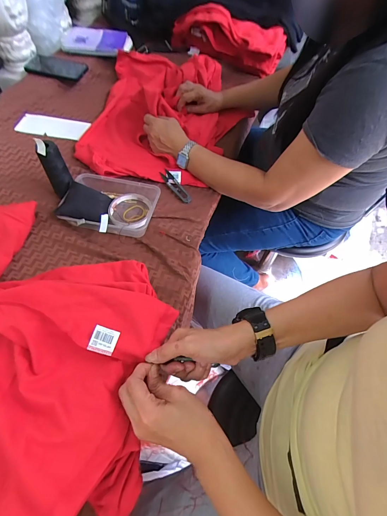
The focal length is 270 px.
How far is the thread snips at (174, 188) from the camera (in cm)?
58.6
